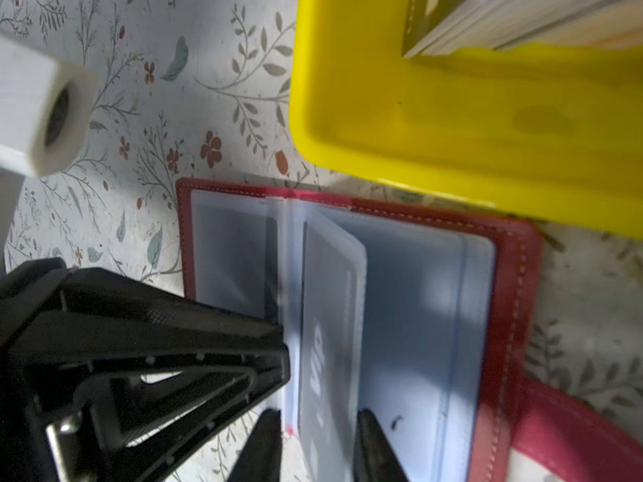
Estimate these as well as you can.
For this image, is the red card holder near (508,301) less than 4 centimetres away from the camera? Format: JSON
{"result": false}
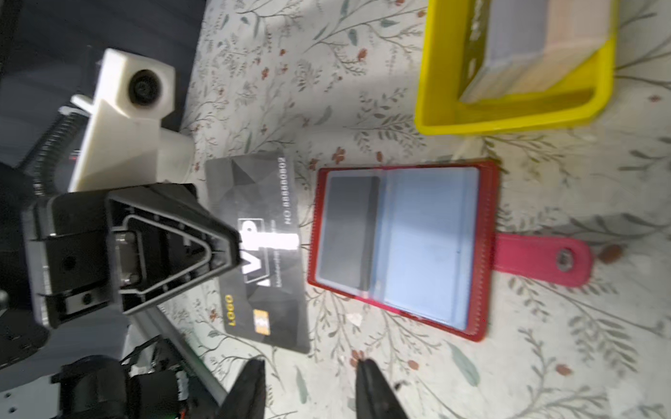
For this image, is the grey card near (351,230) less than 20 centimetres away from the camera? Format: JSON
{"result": false}
